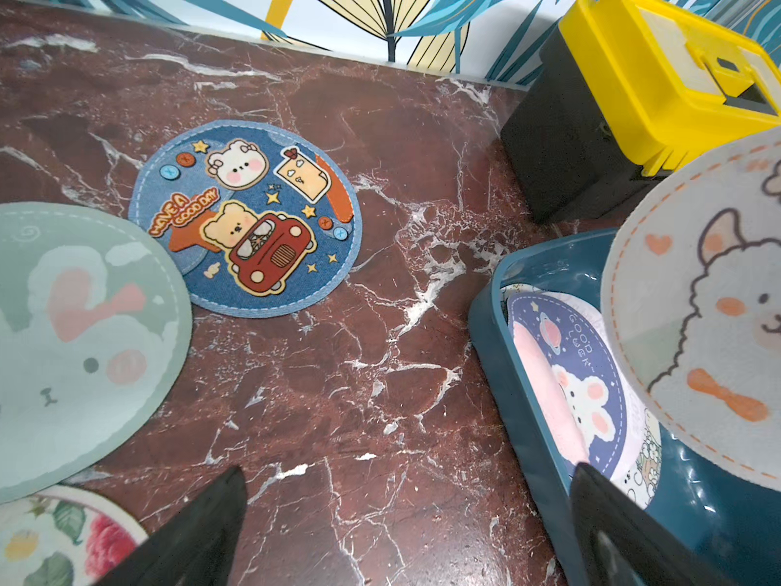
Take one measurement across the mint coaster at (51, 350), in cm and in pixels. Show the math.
Physical size ≈ 17.1 cm
Edges: (66, 204), (66, 477)
Size in pixels = 477 - 204 = 273 px
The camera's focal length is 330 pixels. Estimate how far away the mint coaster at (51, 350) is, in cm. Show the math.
Depth = focal length × physical size / size in pixels = 330 × 17.1 / 273 = 20.7 cm
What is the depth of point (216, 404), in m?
0.230
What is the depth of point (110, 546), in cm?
18.7
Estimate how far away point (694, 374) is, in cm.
16.6
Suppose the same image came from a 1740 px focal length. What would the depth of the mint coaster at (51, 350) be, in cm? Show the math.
Depth = focal length × physical size / size in pixels = 1740 × 17.1 / 273 = 109.0 cm
